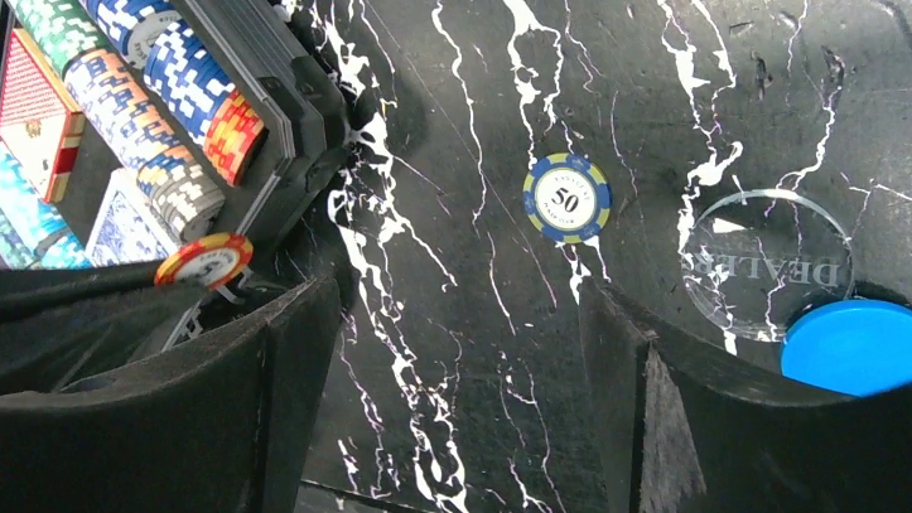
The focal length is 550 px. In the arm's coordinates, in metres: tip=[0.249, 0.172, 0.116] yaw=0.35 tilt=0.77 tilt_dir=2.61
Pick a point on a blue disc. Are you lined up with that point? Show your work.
Blue disc: pixel (867, 347)
Spot straight below the gripper: (586, 203)
Gap right in the picture: about 0.105 m
Gap up in the picture: about -0.033 m
Picture right, in the arm's axes = (cos(yaw), sin(yaw)) = (cos(0.35), sin(0.35)) = (0.939, 0.343)
Picture up, in the arm's axes = (-sin(yaw), cos(yaw)) = (-0.343, 0.939)
Move = gap right * picture right + gap up * picture up = 0.105 * (0.939, 0.343) + (-0.033) * (-0.343, 0.939) = (0.110, 0.005) m
Goal = tip + move = (0.249, 0.172) + (0.110, 0.005) = (0.359, 0.177) m
Distance to move = sqrt(0.110^2 + 0.005^2) = 0.110 m
Lined up (within 0.02 m)? 0.110 >= 0.02, so no
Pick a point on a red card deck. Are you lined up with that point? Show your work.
Red card deck: pixel (37, 98)
Spot straight below the gripper: (586, 203)
Gap right in the picture: about -0.320 m
Gap up in the picture: about 0.035 m
Picture right, in the arm's axes = (cos(yaw), sin(yaw)) = (cos(0.35), sin(0.35)) = (0.939, 0.343)
Picture up, in the arm's axes = (-sin(yaw), cos(yaw)) = (-0.343, 0.939)
Move = gap right * picture right + gap up * picture up = -0.320 * (0.939, 0.343) + 0.035 * (-0.343, 0.939) = (-0.312, -0.077) m
Goal = tip + move = (0.249, 0.172) + (-0.312, -0.077) = (-0.063, 0.095) m
Distance to move = sqrt((-0.312)^2 + (-0.077)^2) = 0.321 m
Lined up (within 0.02 m)? 0.321 >= 0.02, so no
